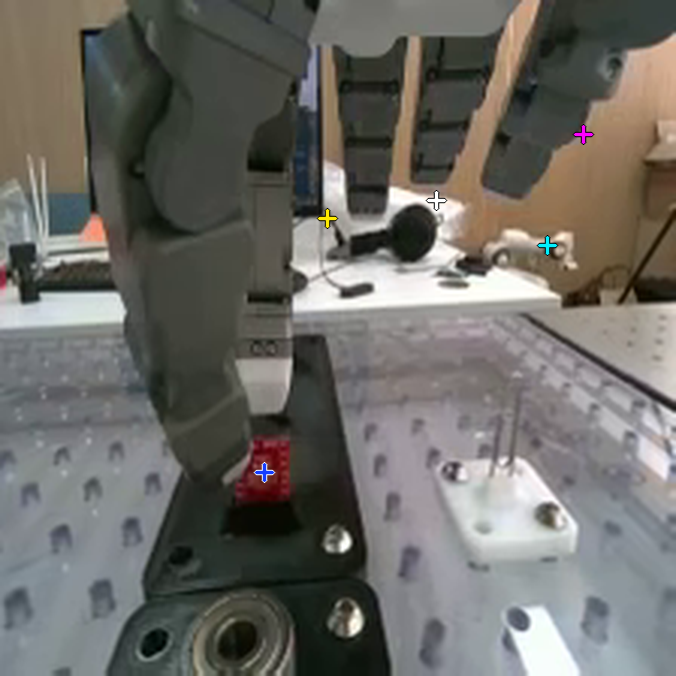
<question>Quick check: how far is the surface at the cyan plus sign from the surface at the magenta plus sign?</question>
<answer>27.2 in</answer>
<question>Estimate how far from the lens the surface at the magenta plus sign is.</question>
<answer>103.9 in</answer>
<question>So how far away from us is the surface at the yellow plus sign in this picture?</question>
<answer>40.5 in</answer>
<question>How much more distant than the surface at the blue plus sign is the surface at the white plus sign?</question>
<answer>38.2 in</answer>
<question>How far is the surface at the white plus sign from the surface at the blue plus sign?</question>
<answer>41.6 in</answer>
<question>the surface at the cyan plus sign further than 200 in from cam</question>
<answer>no</answer>
